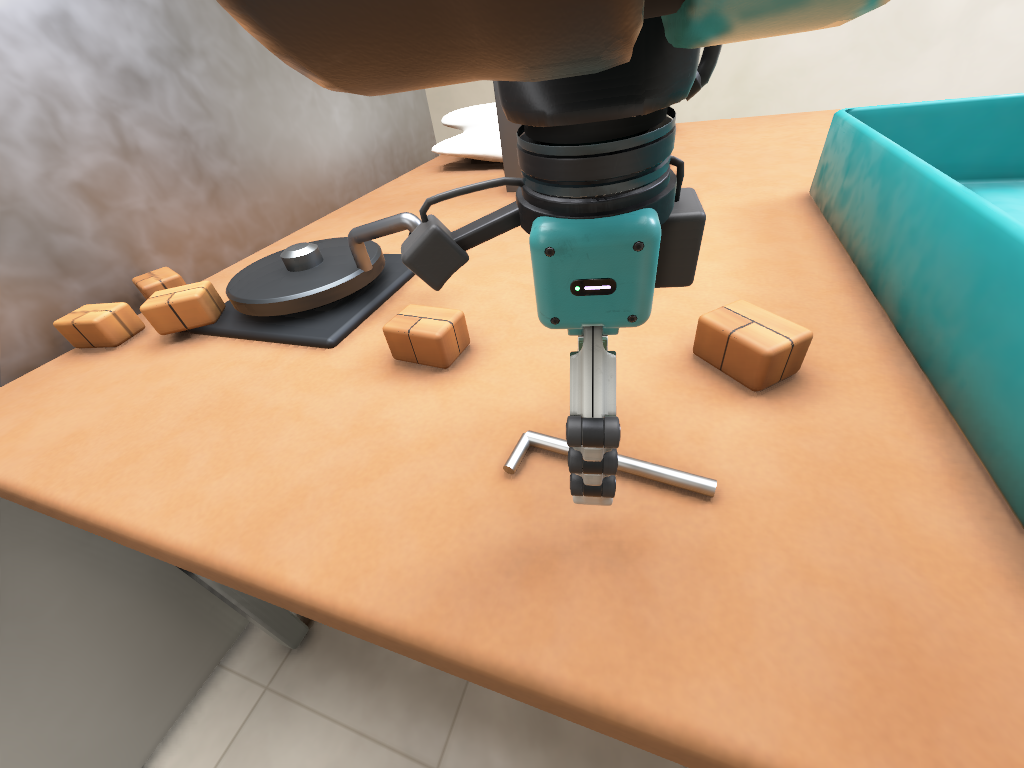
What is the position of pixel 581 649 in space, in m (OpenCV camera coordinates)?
(0.037, 0.142, 0.217)

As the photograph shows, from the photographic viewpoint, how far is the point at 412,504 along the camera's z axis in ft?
0.991

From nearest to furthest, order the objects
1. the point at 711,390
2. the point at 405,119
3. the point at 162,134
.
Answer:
1. the point at 711,390
2. the point at 162,134
3. the point at 405,119

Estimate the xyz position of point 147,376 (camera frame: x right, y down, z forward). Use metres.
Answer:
(-0.445, -0.009, 0.495)

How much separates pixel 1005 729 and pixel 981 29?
3143mm

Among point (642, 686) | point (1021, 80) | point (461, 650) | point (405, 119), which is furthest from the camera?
point (1021, 80)

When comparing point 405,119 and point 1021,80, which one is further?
point 1021,80

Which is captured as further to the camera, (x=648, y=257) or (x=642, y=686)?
(x=642, y=686)

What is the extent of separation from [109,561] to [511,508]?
844mm

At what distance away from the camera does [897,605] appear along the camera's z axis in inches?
8.43

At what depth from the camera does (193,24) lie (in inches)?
28.72

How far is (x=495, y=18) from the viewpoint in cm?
4.8

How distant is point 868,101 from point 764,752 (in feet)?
10.203

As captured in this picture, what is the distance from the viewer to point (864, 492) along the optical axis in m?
0.265

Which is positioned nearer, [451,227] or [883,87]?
[451,227]

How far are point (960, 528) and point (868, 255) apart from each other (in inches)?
13.27

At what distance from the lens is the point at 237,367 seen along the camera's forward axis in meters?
0.485

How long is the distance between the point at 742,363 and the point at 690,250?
0.203m

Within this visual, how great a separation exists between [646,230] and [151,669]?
116.2cm

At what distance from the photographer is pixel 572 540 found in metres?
0.265

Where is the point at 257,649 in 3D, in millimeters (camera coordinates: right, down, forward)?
(-590, 615, 938)

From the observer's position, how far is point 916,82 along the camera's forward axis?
6.683 ft

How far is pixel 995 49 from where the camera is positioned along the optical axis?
1.892 meters
